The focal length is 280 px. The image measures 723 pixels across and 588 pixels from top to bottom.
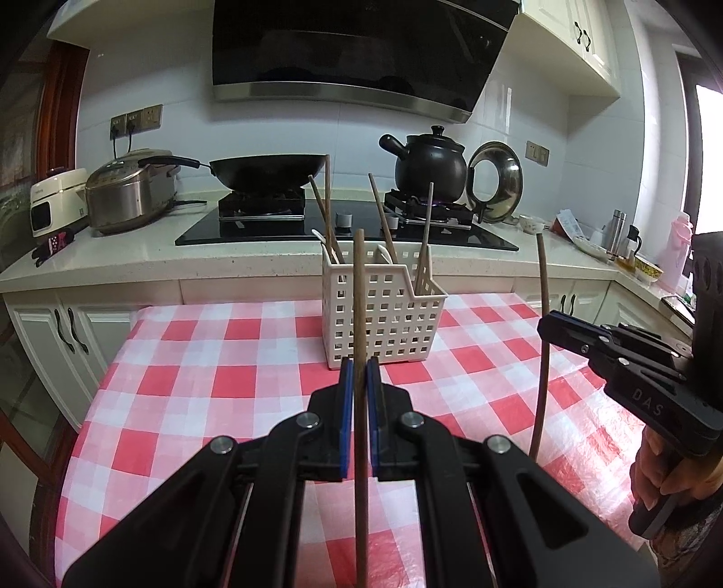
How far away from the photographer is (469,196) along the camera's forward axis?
880mm

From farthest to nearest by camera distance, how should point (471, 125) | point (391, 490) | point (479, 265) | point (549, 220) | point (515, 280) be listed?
point (549, 220) → point (471, 125) → point (515, 280) → point (479, 265) → point (391, 490)

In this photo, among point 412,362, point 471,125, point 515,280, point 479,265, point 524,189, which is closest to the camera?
point 412,362

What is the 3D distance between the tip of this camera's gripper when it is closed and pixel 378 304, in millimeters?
189

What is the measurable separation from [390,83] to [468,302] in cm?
73.2

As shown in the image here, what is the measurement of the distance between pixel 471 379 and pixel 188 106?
1.15 m

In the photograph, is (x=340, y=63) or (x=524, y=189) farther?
(x=524, y=189)

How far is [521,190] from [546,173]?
2.045ft

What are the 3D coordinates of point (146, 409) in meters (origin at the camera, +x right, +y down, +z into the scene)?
(-0.255, 0.132, 0.241)

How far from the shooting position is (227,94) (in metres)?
0.65

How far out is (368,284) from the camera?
0.983 feet

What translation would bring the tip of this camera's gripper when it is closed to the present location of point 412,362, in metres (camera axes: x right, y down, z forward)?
(0.073, 0.056, 0.248)

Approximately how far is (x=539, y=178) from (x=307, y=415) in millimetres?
1533

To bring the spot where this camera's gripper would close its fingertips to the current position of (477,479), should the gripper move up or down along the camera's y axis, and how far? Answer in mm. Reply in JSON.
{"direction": "down", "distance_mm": 18}

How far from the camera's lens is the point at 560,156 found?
3.500ft

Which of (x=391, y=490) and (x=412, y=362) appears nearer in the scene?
(x=391, y=490)

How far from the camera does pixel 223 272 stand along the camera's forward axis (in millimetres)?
427

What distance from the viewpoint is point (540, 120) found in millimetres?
959

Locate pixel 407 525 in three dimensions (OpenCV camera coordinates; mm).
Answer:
(40, 196, 178)

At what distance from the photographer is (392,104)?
78.8 centimetres

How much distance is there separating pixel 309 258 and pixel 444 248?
0.923 feet

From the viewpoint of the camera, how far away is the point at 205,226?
544mm

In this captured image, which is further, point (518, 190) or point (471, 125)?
point (471, 125)

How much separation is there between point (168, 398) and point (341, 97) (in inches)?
36.87

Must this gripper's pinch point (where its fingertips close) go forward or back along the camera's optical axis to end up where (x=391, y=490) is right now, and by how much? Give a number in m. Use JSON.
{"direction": "forward", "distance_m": 0.081}

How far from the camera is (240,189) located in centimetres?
58.9

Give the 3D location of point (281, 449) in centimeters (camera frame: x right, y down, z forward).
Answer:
(-2.2, 4.2, 6.7)
